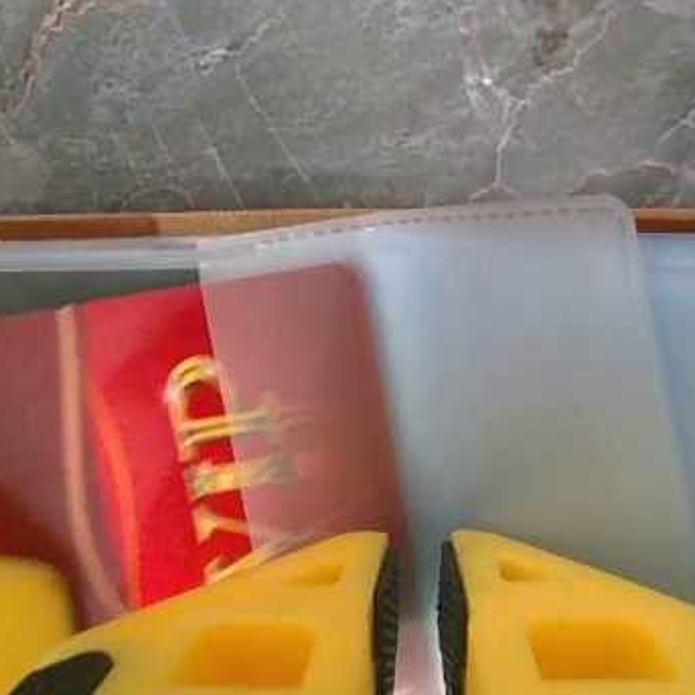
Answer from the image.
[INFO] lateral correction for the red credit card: left
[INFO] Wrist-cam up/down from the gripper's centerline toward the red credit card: up
